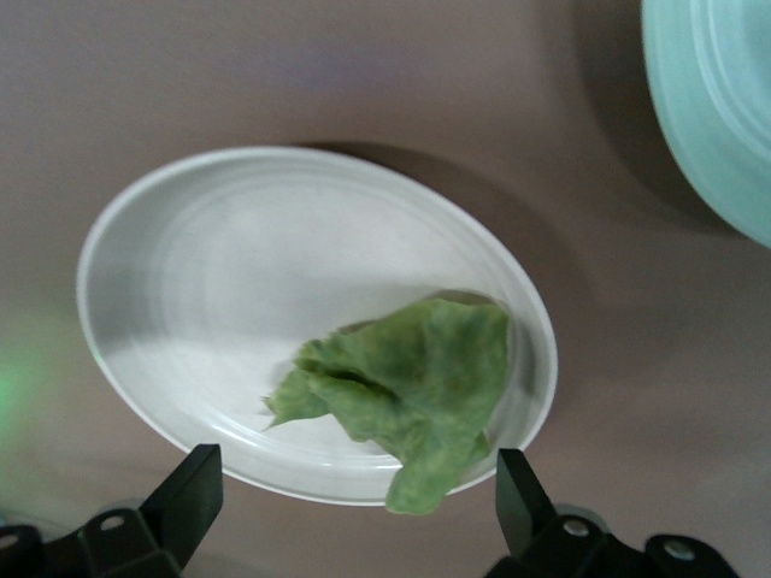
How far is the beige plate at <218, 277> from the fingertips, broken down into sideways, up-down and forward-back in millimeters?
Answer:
Go 62 mm to the left, 66 mm up and 40 mm forward.
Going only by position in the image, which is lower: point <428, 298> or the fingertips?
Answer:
The fingertips are lower in the image.
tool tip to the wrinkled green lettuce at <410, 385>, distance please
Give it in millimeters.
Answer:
It's 41 mm.
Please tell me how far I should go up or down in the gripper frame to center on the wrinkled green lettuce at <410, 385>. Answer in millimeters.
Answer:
The up/down move of the end effector in its own frame that lines it up with the wrinkled green lettuce at <410, 385> is 22 mm up.
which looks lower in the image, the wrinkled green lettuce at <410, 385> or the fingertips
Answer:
The fingertips are lower in the image.
